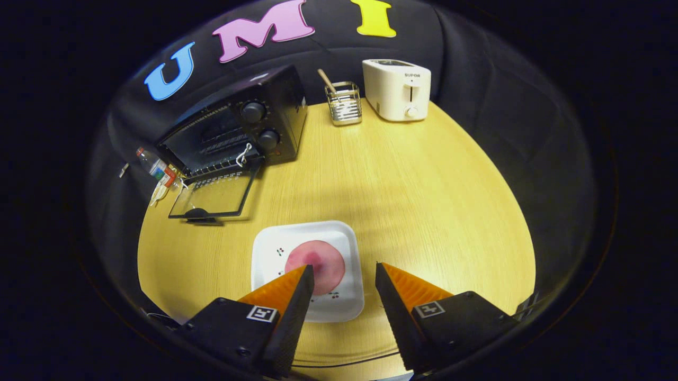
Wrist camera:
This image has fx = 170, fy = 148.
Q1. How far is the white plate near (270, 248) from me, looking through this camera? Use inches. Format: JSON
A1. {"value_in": 9}

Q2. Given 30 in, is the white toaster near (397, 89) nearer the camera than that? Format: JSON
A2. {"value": true}

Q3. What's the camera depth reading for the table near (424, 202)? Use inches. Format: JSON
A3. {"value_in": 10}

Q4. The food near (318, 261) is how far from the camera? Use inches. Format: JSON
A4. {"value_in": 8}

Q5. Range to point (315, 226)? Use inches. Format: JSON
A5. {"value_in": 9}

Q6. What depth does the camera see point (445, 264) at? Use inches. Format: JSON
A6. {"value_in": 7}

